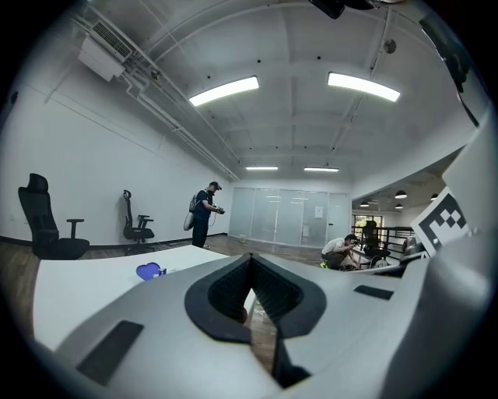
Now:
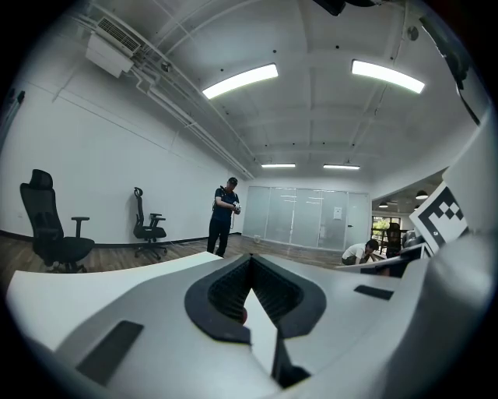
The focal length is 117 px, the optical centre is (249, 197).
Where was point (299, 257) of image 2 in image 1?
[282, 254]
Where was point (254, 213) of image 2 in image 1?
[239, 214]
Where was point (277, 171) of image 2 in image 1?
[261, 173]
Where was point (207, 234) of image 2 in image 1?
[191, 235]
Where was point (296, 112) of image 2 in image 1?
[278, 118]
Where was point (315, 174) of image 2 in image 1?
[297, 176]
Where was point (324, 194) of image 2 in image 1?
[306, 195]
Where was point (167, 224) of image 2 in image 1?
[155, 225]
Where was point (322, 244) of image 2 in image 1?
[305, 242]
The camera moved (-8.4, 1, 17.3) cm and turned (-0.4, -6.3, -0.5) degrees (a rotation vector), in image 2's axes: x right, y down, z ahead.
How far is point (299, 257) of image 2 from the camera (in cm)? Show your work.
Match in image 1: (282, 254)
Lens distortion: too large to triangulate
Depth by eye ≈ 282.4 cm
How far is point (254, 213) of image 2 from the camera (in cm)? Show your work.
Match in image 1: (239, 214)
Lens distortion: small
Without the rotation = (239, 214) rotated by (0.4, 6.3, 0.5) degrees = (252, 213)
Disparity in x = 252 − 254 = -2 px, too small to triangulate
Depth by eye ≈ 497.0 cm
